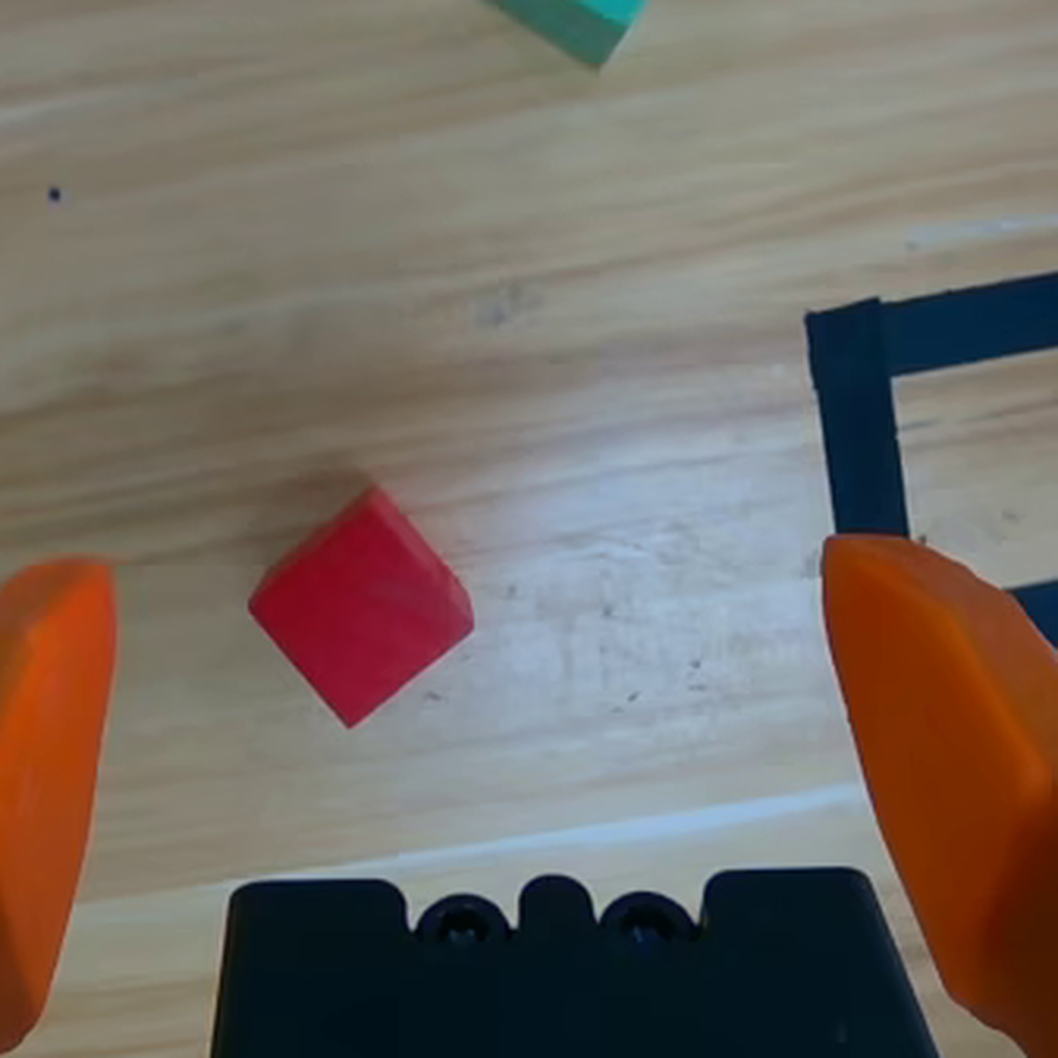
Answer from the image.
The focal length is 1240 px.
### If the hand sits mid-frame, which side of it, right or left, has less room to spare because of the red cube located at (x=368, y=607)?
Left

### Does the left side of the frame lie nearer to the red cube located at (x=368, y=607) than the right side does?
Yes

